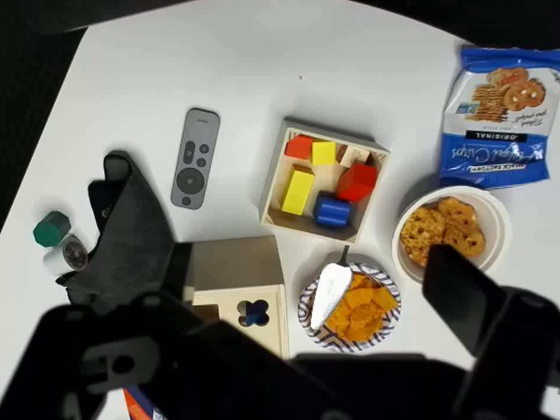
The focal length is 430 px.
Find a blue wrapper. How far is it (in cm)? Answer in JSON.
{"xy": [499, 129], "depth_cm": 57.0}
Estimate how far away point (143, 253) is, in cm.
62.7
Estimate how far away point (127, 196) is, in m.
0.59
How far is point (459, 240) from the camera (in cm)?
62.0
